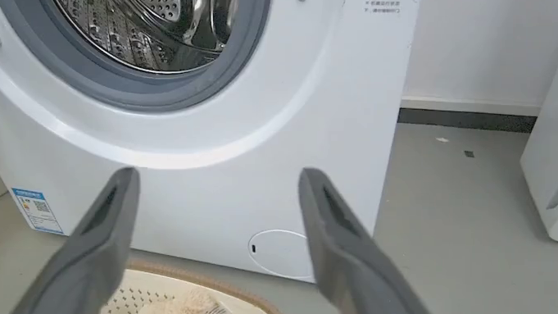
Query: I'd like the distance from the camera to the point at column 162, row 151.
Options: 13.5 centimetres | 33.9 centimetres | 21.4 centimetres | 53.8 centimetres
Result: 53.8 centimetres
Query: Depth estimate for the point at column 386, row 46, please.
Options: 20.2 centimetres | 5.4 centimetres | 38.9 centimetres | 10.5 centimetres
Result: 38.9 centimetres
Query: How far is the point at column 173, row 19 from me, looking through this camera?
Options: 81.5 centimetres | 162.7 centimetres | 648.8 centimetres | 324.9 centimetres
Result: 81.5 centimetres
